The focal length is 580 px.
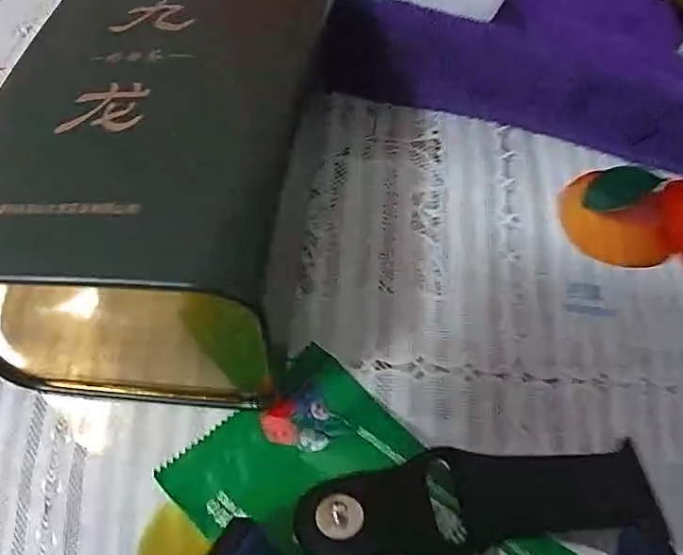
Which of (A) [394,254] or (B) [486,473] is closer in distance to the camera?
(B) [486,473]

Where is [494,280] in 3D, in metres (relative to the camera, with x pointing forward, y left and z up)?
(0.166, -0.045, -0.001)

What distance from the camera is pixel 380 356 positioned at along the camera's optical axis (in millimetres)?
153

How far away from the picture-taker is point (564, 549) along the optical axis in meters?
0.11

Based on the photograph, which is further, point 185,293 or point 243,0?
point 243,0

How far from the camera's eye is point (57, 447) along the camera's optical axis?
0.449ft

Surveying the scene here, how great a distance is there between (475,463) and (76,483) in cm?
10.1

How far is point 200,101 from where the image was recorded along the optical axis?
112mm

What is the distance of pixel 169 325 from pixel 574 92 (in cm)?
15.1

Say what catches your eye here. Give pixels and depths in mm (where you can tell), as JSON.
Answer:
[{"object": "dark green rectangular tin", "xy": [132, 146], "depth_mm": 105}, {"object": "lace-covered desk", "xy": [453, 212]}]

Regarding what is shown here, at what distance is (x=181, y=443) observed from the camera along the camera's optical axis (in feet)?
0.46

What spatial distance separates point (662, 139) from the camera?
184 mm

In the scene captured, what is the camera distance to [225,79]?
11.5 centimetres

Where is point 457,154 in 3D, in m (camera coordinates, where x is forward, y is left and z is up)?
(0.190, -0.038, 0.042)

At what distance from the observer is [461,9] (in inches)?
7.56

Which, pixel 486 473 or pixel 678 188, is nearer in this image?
pixel 486 473

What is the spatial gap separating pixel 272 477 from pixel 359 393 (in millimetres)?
32

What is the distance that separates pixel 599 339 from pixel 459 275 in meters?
0.05
